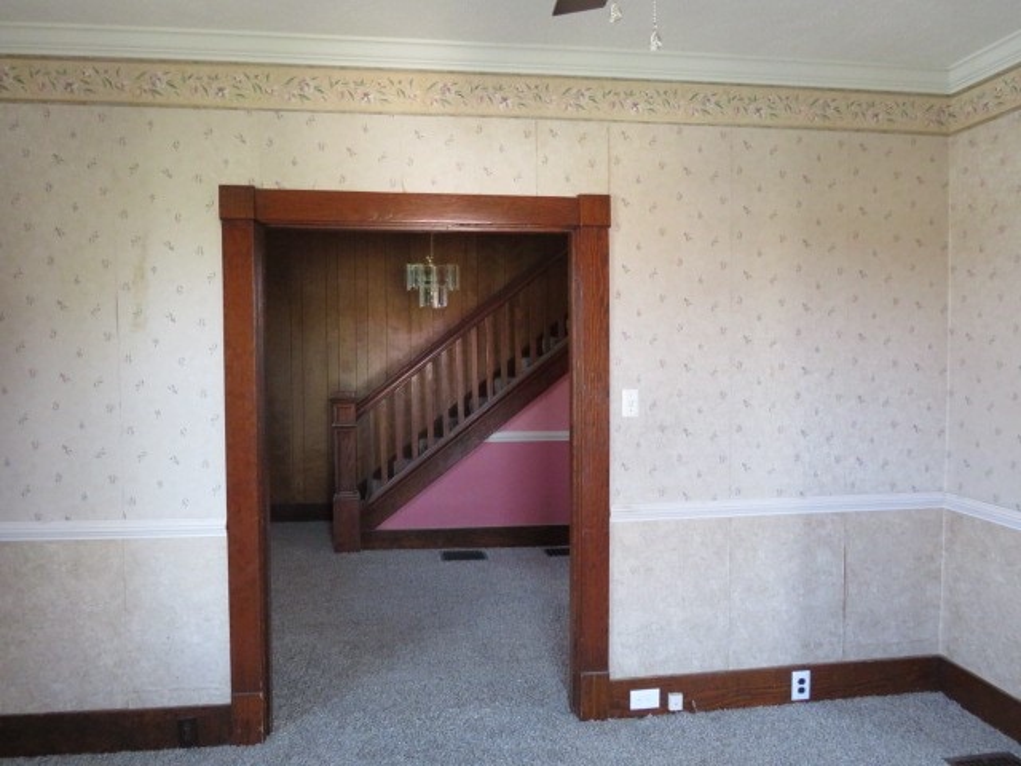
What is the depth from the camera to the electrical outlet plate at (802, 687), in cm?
343.8
